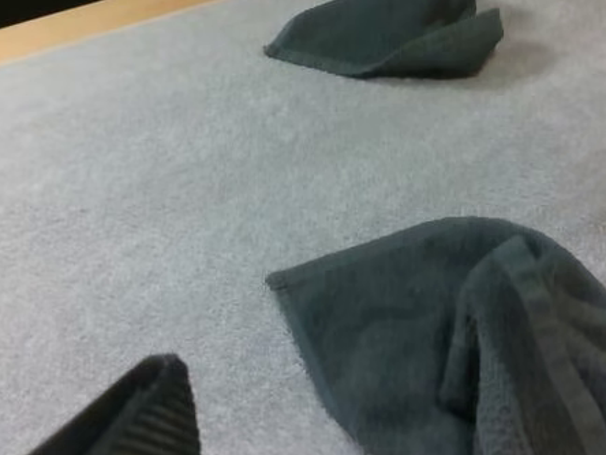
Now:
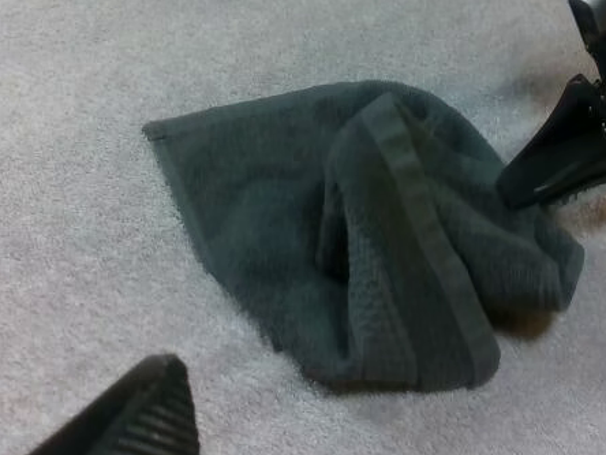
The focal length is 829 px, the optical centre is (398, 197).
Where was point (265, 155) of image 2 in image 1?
[379, 297]
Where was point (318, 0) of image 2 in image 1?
[420, 143]
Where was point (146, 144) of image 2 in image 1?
[269, 293]
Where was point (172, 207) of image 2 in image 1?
[295, 353]
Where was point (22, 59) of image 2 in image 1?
[157, 222]
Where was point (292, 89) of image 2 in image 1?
[401, 230]
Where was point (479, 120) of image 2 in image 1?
[585, 248]
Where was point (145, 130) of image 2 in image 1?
[267, 280]
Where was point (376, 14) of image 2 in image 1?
[475, 151]
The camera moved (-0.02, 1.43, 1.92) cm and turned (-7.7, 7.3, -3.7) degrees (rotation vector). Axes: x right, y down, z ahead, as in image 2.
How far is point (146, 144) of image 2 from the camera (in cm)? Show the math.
In image 1: (269, 293)
Lens distortion: small
With the camera's turn undone = (269, 293) rotated by (7.7, -7.3, 3.7) degrees = (157, 170)
Disparity in y = 170 - 144 = 26 px
Pixels from centre = 170 - 197 = -27 px
Depth = (focal length · move down - pixels from centre · move ahead) / disparity = (829 · 1.43 - (-27) · 1.92) / 26 = (1185.47 - (-51.84)) / 26 = 1237.31 / 26 = 47.6 cm
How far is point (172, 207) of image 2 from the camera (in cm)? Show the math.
In image 1: (295, 353)
Lens distortion: small
With the camera's turn undone = (295, 353) rotated by (7.7, -7.3, 3.7) degrees = (181, 232)
Disparity in y = 232 - 207 = 25 px
Pixels from centre = 232 - 197 = 35 px
Depth = (focal length · move down - pixels from centre · move ahead) / disparity = (829 · 1.43 - 35 · 1.92) / 25 = (1185.47 - 67.2) / 25 = 1118.27 / 25 = 44.7 cm
